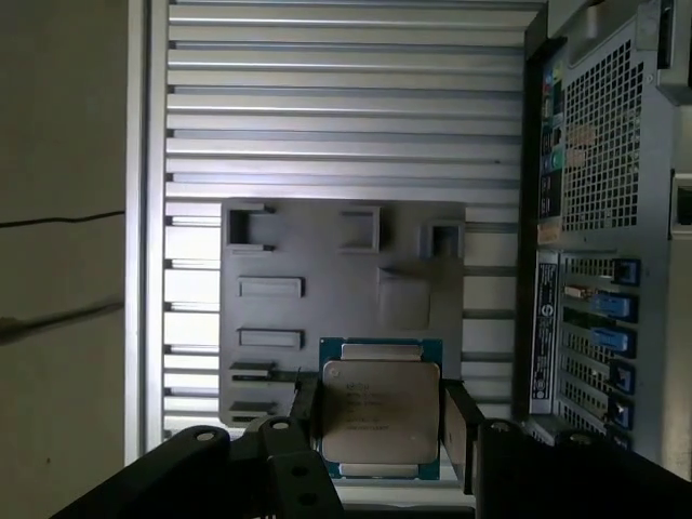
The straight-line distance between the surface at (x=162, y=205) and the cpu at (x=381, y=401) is 0.31 meters.
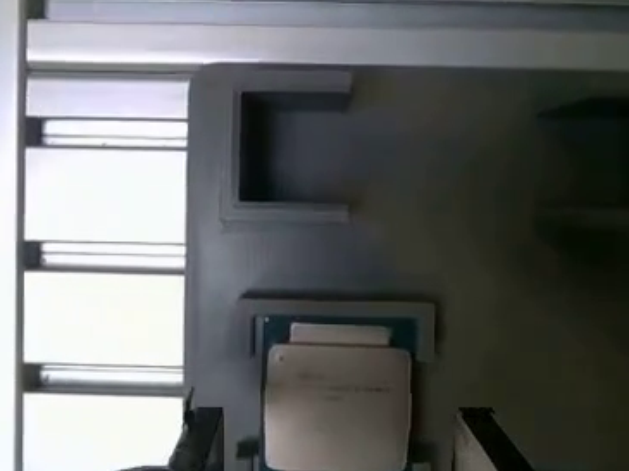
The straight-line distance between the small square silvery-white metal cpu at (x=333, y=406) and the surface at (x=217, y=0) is 0.13 meters.
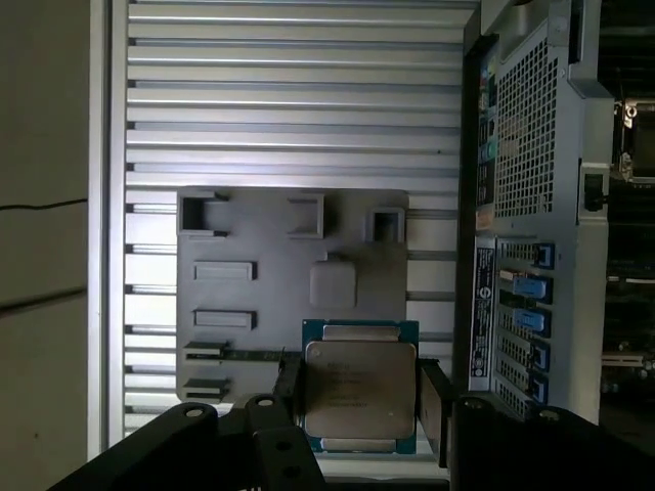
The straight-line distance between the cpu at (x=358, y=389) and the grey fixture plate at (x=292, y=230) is 0.24 meters.
